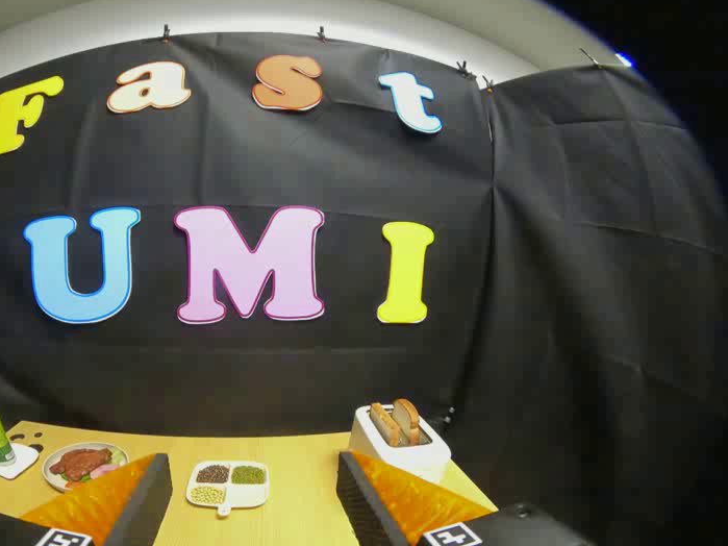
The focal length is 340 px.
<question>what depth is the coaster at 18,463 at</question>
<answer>316 millimetres</answer>
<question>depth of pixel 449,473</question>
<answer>598 millimetres</answer>
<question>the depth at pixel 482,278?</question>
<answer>941 millimetres</answer>
